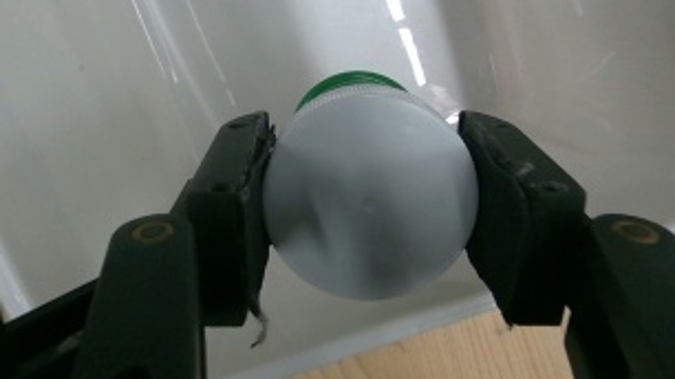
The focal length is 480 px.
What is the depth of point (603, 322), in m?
0.065
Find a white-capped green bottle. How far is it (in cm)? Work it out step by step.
Position in the image: (367, 192)
Opposite edges: (277, 141), (464, 248)
Span in pixels = √((464 - 277)² + (248 - 141)²) = 215 px
Physical span ≈ 4.0 cm
Distance from the camera = focal length · physical span / span in pixels = 480 · 4.0 / 215 = 8.9 cm
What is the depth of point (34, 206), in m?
0.124
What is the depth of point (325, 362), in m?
0.116
